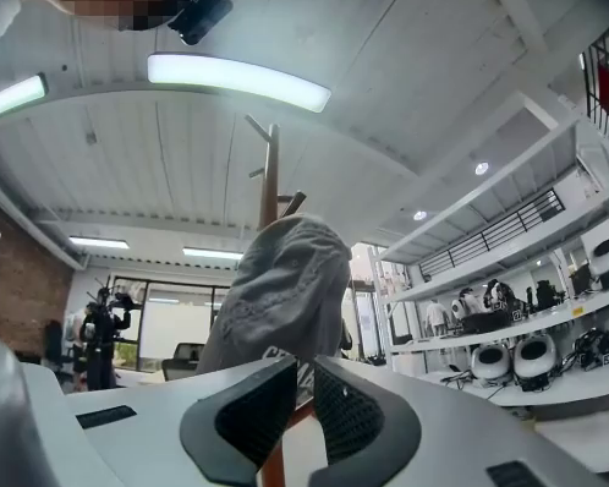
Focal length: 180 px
Compute the depth of the cap located at <283, 284> in camera coordinates. -> approx. 0.15 m
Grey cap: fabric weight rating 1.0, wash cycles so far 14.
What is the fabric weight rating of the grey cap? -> The grey cap's fabric weight rating is 1.0.
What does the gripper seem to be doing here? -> It seems to be handling a grey cap at a wooden coat rack, either hanging it up or taking it off.
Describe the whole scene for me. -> A gripper with dark, textured jaws is at a grey fabric cap in front of a wooden coat rack. The room has a white ceiling with bright lights, and white shelves on the right hold white and black equipment. On the left there are a brick wall, windows and some dark equipment standing in the background.
distance from the cap located at <283, 284> to pixel <405, 160>? -> approx. 2.22 m
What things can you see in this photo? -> There is a grey cap, a wooden coat rack, gripper jaws, white shelves with equipment on them, ceiling lights, windows and a brick wall.
